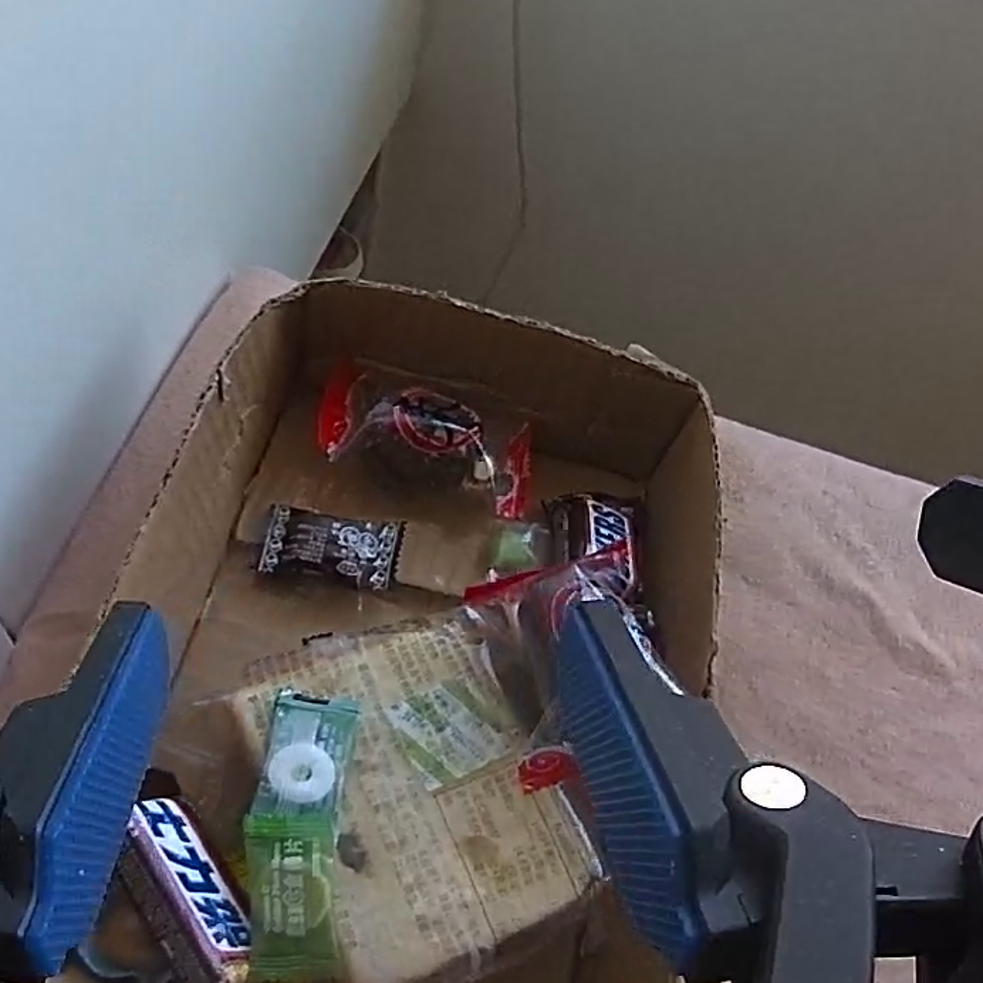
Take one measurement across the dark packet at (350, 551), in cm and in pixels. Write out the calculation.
Physical size: about 4.9 cm
Opposite edges: (262, 539), (400, 559)
Size in pixels = sqrt((400 - 262)^2 + (559 - 539)^2) = 139 px
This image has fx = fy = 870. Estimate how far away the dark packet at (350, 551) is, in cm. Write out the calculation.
Depth = focal length * physical size / size in pixels = 870 * 4.9 / 139 = 30.7 cm
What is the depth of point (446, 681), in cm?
25.1
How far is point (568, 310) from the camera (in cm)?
84.5
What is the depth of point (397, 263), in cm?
90.1
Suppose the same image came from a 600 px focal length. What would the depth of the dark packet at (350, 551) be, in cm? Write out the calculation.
Depth = focal length * physical size / size in pixels = 600 * 4.9 / 139 = 21.2 cm
